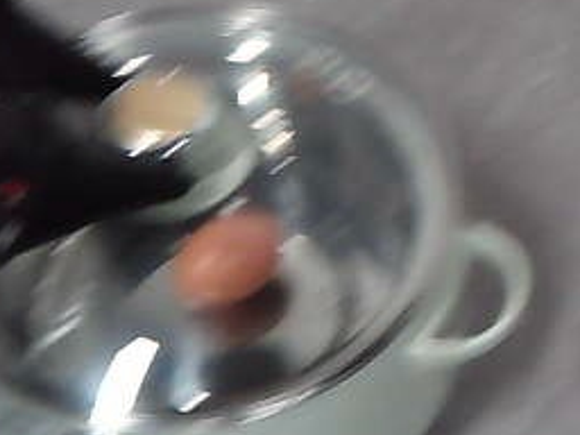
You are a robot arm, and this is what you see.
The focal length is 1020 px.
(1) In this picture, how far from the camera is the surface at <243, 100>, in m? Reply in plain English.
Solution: Looking through the camera, the surface at <243, 100> is about 0.551 m away.
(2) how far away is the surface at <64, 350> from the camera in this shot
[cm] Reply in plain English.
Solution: The distance from the camera to the surface at <64, 350> is 54.3 cm.
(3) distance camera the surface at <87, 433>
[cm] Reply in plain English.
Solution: In this image, the depth of the surface at <87, 433> is roughly 40.7 cm.
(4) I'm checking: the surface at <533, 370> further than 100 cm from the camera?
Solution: nope
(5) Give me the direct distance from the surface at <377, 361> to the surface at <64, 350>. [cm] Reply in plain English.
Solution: A straight line from the surface at <377, 361> to the surface at <64, 350> would be 19.7 cm long.
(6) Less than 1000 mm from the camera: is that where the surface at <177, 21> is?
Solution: yep
